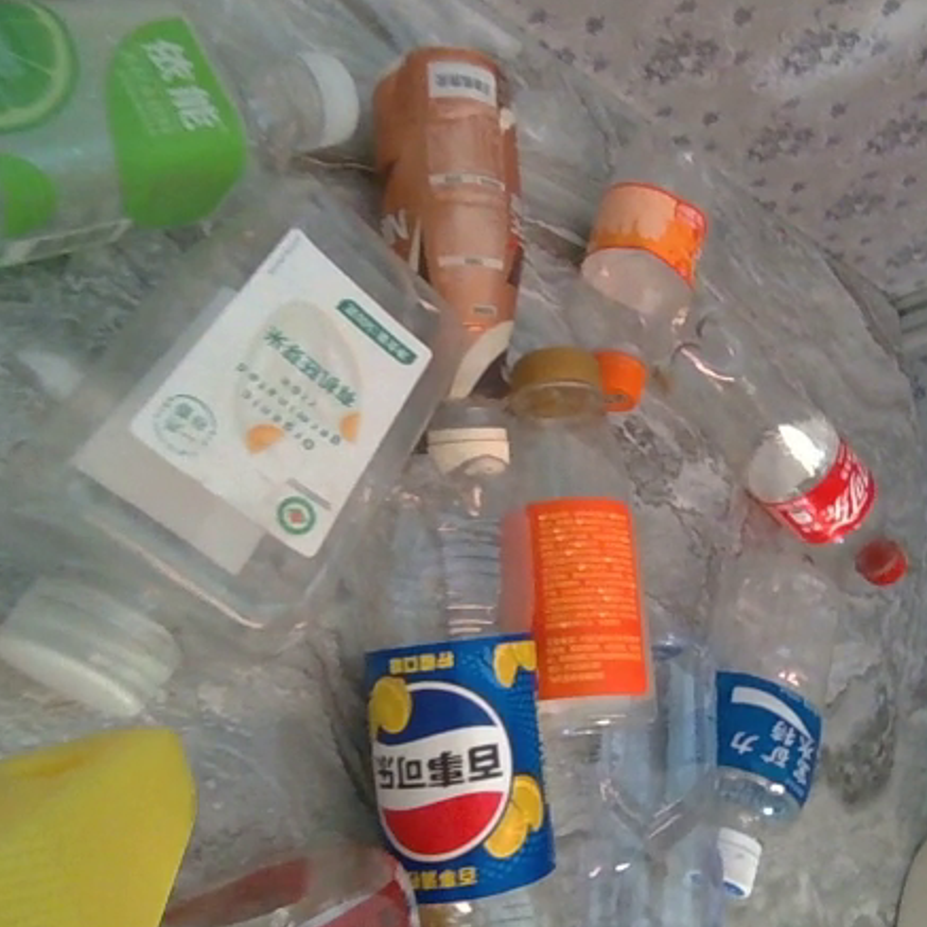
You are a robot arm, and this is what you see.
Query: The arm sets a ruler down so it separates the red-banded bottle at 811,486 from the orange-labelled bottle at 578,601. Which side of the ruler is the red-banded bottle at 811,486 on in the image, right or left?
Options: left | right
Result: right
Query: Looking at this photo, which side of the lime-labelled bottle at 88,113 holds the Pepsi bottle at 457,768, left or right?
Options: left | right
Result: right
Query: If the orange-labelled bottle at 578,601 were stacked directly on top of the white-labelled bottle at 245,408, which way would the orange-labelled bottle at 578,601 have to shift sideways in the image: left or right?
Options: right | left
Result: left
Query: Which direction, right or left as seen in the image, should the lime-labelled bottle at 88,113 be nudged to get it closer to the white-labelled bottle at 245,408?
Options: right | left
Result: right
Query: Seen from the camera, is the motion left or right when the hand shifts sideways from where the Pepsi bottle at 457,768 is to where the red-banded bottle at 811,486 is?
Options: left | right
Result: right
